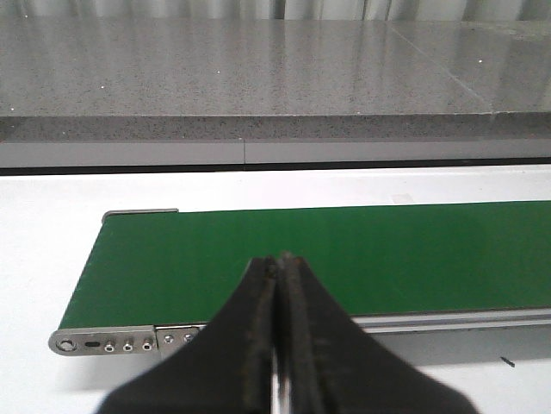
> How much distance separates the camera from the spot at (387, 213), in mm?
About 468 millimetres from the camera.
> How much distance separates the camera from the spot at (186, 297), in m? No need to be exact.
It's roughly 0.36 metres from the lens.
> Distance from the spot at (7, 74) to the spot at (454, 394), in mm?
855 millimetres
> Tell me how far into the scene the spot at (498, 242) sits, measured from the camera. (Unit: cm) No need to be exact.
Estimated at 43 centimetres.
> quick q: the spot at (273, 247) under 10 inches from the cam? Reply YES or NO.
NO
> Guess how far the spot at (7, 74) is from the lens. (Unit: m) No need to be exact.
It's roughly 0.73 metres from the lens.
